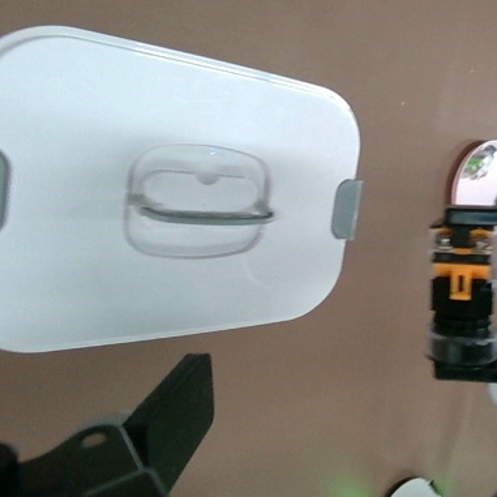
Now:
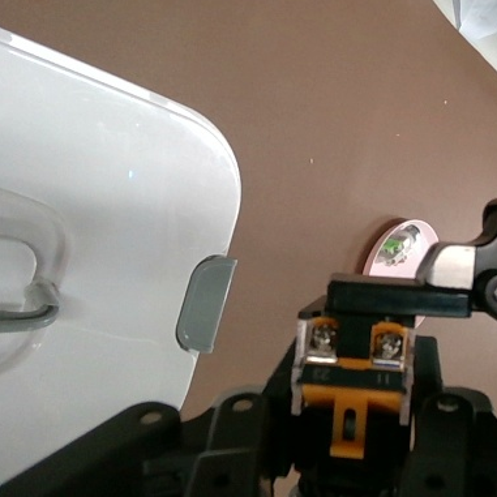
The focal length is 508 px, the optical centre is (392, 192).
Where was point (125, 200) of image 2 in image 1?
[295, 150]
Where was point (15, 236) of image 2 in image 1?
[245, 176]
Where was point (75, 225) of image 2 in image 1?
[271, 167]
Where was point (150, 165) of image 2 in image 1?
[305, 127]
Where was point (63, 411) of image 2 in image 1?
[278, 272]
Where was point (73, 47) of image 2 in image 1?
[237, 51]
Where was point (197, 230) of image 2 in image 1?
[336, 164]
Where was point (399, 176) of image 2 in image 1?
[476, 106]
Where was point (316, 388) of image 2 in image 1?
moved
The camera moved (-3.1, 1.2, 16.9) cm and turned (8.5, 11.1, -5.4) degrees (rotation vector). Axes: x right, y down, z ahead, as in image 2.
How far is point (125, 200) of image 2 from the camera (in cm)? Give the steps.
Same point in image 1: (295, 150)
Lens distortion: small
With the camera's turn undone = (295, 150) rotated by (-8.5, -11.1, 5.4) degrees = (189, 211)
Shift in x = 189 − 125 = 64 px
Pixels from centre = 189 − 392 = -203 px
Depth = (focal length × move right − pixels from centre × move ahead) ÷ shift = (508 × (-3.1) − (-203) × 16.9) ÷ 64 = (-1574.8 − (-3430.7)) ÷ 64 = 1855.9 ÷ 64 = 29.0 cm
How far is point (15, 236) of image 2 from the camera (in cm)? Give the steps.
Same point in image 1: (245, 176)
Lens distortion: too large to triangulate
Estimated depth ≈ 24.6 cm
